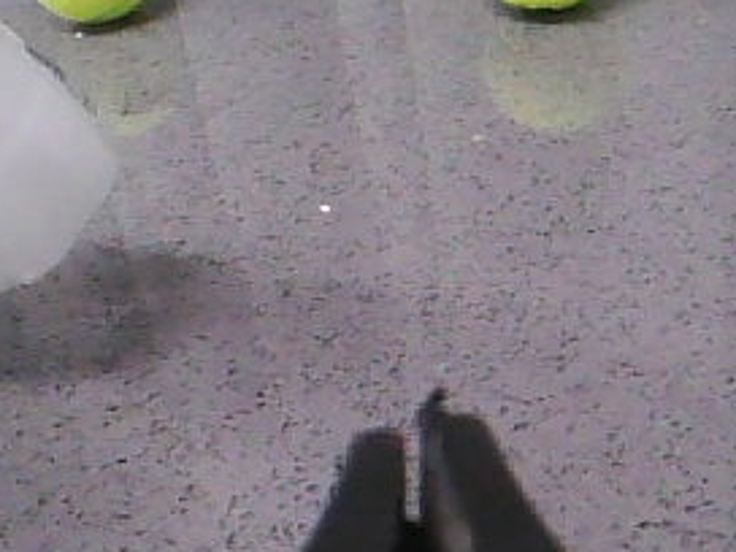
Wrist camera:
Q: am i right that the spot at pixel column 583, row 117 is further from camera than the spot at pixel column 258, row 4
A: no
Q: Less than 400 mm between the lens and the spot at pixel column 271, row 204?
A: no
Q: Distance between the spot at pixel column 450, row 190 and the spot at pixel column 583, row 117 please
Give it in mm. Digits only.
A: 75
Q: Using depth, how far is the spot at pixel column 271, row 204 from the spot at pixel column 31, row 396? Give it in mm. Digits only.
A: 126
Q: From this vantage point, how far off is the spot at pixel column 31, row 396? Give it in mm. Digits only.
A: 426
